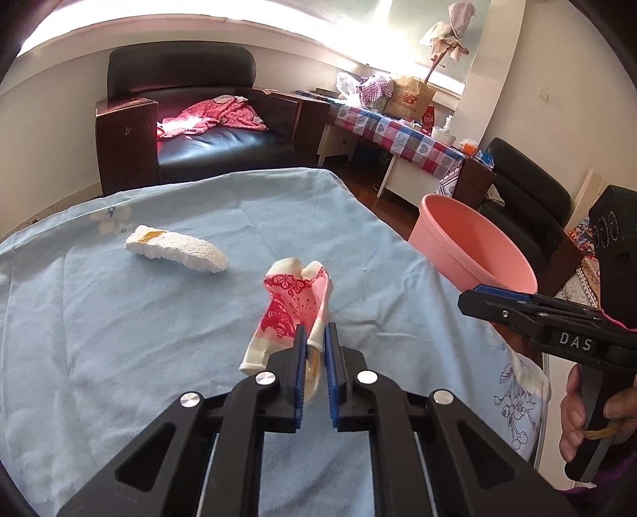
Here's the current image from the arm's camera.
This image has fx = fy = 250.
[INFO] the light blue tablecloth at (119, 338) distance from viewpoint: 12.3 centimetres.
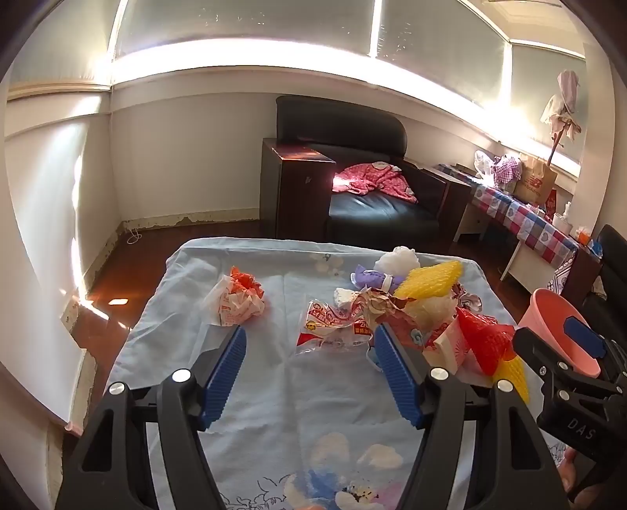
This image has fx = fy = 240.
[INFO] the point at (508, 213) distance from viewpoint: 112.0 centimetres.
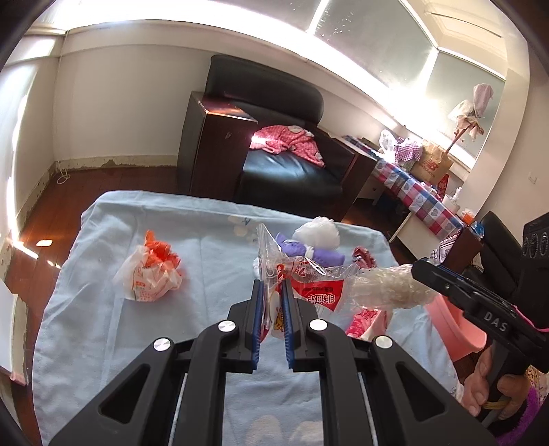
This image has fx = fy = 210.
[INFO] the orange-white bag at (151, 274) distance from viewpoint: 15.4 centimetres.
